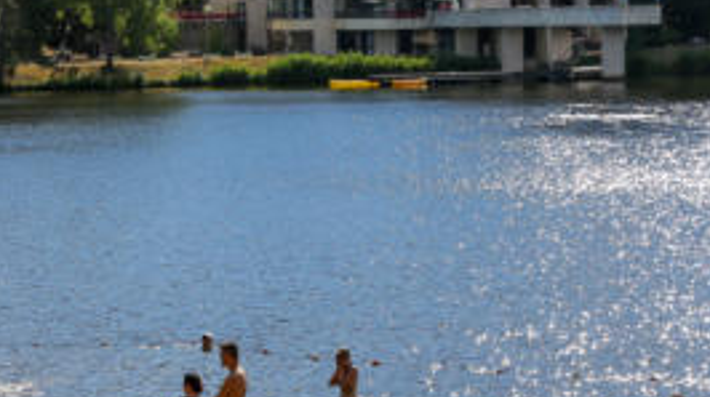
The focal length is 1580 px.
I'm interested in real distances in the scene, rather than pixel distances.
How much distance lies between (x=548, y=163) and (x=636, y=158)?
4.85 metres

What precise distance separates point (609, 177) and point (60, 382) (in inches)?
1585

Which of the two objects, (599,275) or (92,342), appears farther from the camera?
(599,275)

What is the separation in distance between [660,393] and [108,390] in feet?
34.1

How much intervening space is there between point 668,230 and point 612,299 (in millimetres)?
12861

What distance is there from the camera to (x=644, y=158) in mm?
74141

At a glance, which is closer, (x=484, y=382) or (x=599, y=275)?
(x=484, y=382)

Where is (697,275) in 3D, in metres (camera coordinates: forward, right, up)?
(42.82, 9.28, -2.10)

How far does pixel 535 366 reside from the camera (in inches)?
1259

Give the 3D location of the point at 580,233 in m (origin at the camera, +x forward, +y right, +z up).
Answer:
(51.44, 7.33, -1.13)

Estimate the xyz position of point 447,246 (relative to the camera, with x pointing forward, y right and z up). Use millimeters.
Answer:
(49203, 2862, -1495)

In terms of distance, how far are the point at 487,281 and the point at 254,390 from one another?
1344 centimetres

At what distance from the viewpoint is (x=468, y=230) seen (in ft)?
173

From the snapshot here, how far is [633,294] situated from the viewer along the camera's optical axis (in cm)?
4006

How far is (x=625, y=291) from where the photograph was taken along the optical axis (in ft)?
133

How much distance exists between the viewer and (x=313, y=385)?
30.6 meters

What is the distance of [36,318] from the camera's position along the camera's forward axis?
1486 inches

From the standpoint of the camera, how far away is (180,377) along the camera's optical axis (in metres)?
31.3

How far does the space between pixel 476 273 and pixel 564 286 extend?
333 centimetres

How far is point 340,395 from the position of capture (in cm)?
2852
